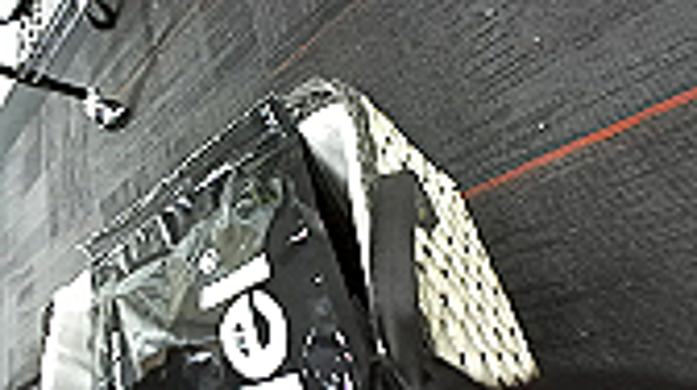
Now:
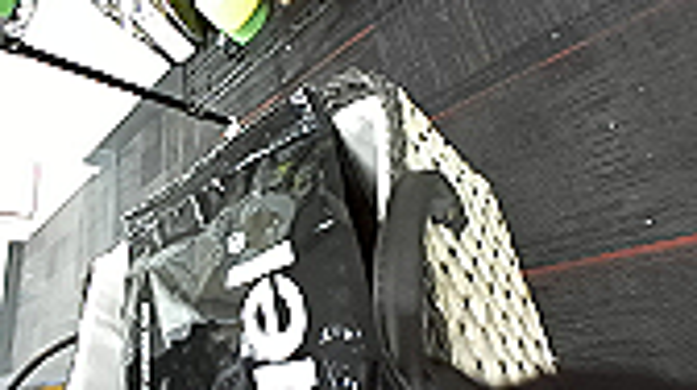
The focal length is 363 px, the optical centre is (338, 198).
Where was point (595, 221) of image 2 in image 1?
[481, 137]
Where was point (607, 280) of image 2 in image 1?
[501, 210]
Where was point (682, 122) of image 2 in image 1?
out of view
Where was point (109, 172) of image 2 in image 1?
out of view
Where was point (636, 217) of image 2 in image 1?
[527, 123]
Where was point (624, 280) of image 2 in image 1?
[520, 206]
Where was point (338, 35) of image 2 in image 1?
out of view
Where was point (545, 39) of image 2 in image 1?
out of view
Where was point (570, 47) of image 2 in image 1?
out of view
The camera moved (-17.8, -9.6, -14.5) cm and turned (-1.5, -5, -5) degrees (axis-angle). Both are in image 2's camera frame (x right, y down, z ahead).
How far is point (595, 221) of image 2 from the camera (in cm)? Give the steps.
Same point in image 1: (481, 137)
Lens distortion: small
Without the rotation = (481, 137) rotated by (1.5, 5, 5) degrees = (525, 139)
Shift in y = 139 - 221 = -82 px
Pixels from centre = 139 - 198 = -59 px
Depth = (focal length * move down - pixels from centre * move ahead) / shift = (363 * (-9.6) - (-59) * (-14.5)) / (-82) = (-3484.8 - 855.5) / (-82) = -4340.3 / (-82) = 52.9 cm
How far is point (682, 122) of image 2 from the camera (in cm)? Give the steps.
Same point in image 1: out of view, so can't triangulate
Depth by eye ~ 48.0 cm
